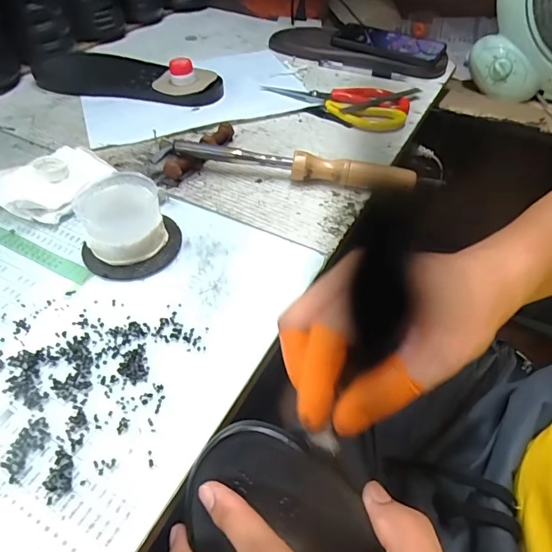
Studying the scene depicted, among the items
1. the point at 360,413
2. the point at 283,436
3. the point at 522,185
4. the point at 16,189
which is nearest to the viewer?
the point at 360,413

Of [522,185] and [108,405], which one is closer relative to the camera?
[108,405]

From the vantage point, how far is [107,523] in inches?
9.03

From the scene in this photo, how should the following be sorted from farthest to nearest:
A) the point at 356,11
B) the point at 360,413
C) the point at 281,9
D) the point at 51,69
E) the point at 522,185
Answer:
the point at 281,9 > the point at 356,11 > the point at 522,185 > the point at 51,69 > the point at 360,413

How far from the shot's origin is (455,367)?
8.27 inches

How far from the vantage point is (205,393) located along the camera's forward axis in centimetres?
27.7

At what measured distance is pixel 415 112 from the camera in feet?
1.821

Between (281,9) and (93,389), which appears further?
(281,9)

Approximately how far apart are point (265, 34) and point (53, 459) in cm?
70.9

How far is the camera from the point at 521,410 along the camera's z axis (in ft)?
1.292

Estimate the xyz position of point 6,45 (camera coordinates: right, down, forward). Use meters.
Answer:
(-0.361, -0.309, 0.563)

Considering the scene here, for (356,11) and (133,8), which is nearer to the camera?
(133,8)

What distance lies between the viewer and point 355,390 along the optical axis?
21.2 cm

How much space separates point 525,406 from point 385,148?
312 millimetres

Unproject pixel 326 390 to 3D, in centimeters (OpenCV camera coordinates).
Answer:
(2.5, 5.8, 21.2)

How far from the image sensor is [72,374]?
284 millimetres

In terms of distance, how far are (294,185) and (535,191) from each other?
18.91 inches

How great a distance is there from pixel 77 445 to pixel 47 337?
89 millimetres

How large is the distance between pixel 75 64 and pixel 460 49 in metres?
0.751

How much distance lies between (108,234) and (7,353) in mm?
111

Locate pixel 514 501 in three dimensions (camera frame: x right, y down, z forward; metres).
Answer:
(0.182, 0.172, 0.321)

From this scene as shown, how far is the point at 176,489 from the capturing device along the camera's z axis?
0.242m

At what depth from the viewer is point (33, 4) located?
57.1 centimetres
